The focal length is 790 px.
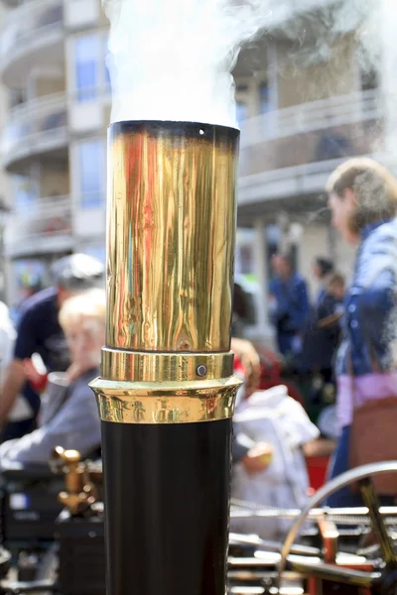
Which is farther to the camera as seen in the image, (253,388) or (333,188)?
(253,388)

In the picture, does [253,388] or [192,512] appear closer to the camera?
[192,512]

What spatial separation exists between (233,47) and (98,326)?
1915 mm

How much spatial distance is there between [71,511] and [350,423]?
0.90m

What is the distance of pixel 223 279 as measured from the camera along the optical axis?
0.89 metres

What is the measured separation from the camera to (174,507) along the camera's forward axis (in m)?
0.89

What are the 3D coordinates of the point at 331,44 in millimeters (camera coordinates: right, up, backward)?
(353, 671, -2102)

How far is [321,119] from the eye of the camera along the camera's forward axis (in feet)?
20.0

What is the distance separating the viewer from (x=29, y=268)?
88.7ft

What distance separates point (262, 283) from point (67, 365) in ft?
37.7

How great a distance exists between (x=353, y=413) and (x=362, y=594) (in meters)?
0.94

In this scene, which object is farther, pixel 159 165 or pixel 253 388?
pixel 253 388

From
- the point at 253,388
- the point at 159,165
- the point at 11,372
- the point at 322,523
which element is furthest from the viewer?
the point at 11,372

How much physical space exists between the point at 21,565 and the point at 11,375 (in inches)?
55.6

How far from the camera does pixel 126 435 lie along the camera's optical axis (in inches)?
34.9

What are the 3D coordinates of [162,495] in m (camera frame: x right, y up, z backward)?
(-0.04, -0.22, -0.89)

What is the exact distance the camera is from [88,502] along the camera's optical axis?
6.38 ft

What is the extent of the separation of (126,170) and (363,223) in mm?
1700

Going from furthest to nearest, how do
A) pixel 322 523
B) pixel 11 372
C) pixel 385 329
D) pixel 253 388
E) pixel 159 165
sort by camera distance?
1. pixel 11 372
2. pixel 253 388
3. pixel 385 329
4. pixel 322 523
5. pixel 159 165

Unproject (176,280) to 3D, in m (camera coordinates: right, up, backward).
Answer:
(-0.02, 0.02, -0.85)

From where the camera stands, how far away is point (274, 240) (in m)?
15.0

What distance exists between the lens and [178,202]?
0.86 m

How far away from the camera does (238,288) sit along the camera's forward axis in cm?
496
